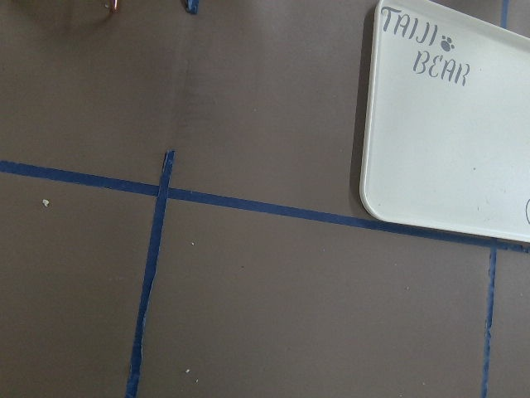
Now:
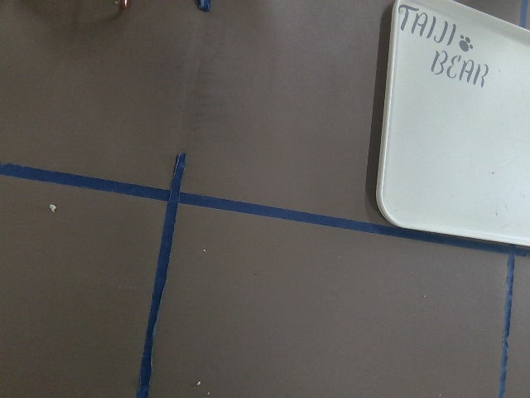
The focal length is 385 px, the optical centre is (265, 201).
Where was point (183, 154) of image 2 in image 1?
[172, 151]
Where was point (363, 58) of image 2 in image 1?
[346, 58]
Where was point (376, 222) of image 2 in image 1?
[360, 216]
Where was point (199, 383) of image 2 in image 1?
[188, 371]
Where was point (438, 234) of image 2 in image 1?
[421, 228]
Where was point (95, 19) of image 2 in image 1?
[86, 22]
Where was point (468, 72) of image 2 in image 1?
[449, 71]
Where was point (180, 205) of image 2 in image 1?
[169, 200]
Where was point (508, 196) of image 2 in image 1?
[489, 191]
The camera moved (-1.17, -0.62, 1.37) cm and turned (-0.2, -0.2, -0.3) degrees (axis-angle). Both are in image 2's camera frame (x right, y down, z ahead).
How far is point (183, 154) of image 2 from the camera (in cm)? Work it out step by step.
Match in image 1: (172, 151)
Lens distortion: small
Corrected for the turn = (172, 151) rotated by (0.2, 0.2, 0.3) degrees = (174, 149)
Parallax in x = 174 − 183 = -9 px, too small to triangulate
Depth ≈ 34.4 cm
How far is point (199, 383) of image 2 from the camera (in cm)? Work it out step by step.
Match in image 1: (188, 371)
Lens distortion: small
Corrected for the turn = (188, 371) rotated by (0.2, 0.2, 0.3) degrees = (189, 369)
Parallax in y = 369 − 383 = -14 px
Pixels from centre = 369 − 201 = 168 px
Depth = (focal length × move down − pixels from centre × move ahead) / parallax = (385 × (-0.62) − 168 × 1.37) / (-14) = (-238.7 − 230.16) / (-14) = -468.86 / (-14) = 33.5 cm
